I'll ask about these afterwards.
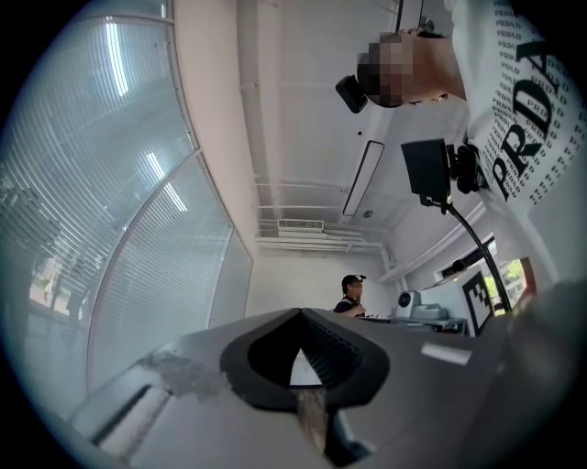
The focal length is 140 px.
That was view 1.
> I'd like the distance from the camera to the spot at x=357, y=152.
6.5 feet
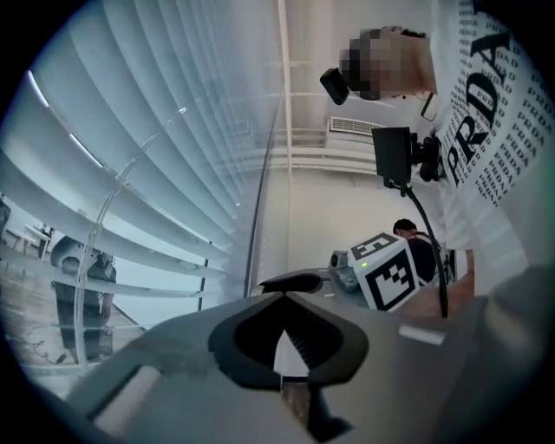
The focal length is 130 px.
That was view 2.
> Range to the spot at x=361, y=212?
5.6 feet
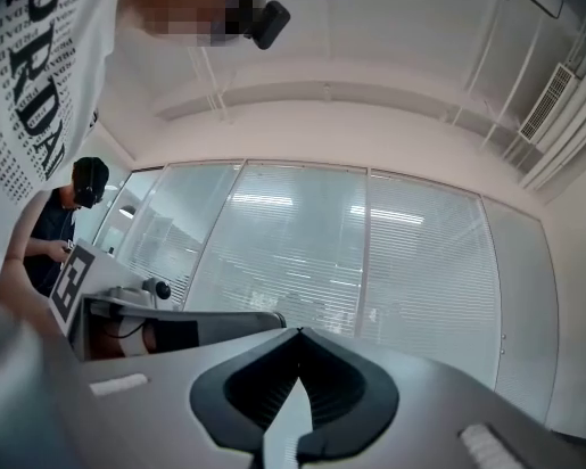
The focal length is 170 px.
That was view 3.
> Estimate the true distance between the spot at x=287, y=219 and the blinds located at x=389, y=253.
2.4 feet
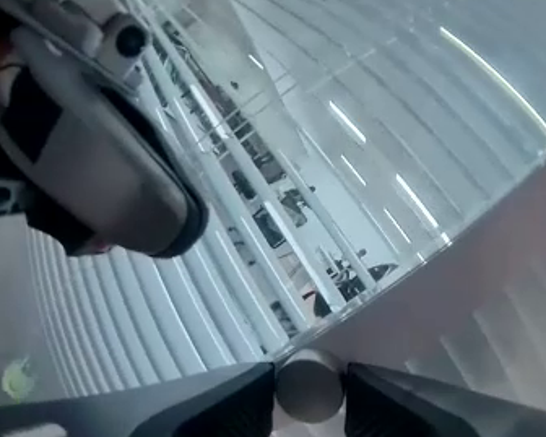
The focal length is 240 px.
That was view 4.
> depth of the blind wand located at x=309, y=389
0.3 feet
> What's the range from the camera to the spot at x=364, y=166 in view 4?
0.5 feet
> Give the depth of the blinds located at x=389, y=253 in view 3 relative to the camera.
3.3 feet
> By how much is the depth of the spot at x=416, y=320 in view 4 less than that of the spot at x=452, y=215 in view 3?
3.1 feet
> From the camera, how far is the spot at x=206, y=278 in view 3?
3.7 feet
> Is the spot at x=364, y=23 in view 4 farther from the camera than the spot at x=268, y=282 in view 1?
nope
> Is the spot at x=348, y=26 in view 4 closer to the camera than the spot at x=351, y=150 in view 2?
yep
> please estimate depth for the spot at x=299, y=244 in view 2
5.2 feet
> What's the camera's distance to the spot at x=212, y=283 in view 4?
0.6 feet
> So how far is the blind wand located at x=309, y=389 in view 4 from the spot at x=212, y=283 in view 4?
0.4 feet
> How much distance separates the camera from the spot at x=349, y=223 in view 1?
10.3 feet
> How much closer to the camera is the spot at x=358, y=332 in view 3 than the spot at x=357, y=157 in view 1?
4.0 feet
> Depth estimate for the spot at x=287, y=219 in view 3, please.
4.1 feet
